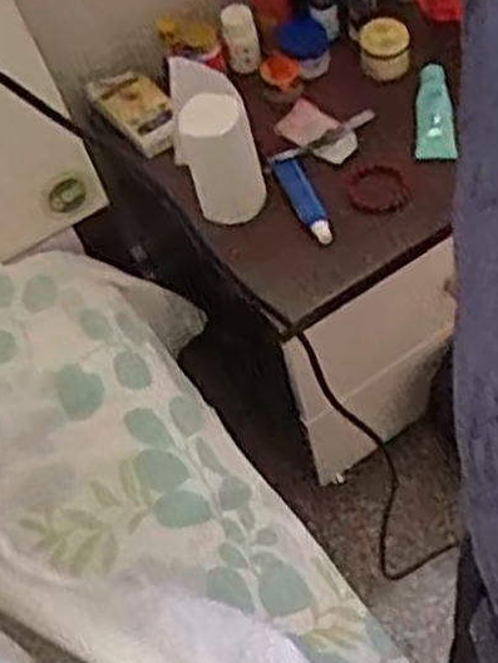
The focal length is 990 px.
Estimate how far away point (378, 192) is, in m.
1.07
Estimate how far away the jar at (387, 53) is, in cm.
114.0
